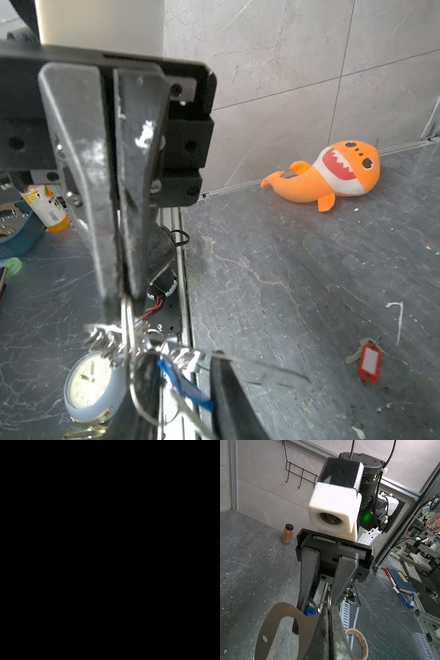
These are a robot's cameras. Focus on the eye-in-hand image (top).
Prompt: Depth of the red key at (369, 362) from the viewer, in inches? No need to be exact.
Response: Approx. 15 in

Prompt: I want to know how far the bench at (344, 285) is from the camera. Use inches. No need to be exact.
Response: Approx. 18 in

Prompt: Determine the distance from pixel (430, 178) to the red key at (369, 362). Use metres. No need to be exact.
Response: Approx. 0.44 m

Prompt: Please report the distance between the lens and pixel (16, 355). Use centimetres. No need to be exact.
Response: Approx. 41 cm

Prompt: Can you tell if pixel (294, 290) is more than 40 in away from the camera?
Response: No

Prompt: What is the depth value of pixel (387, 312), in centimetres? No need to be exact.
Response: Approx. 42 cm

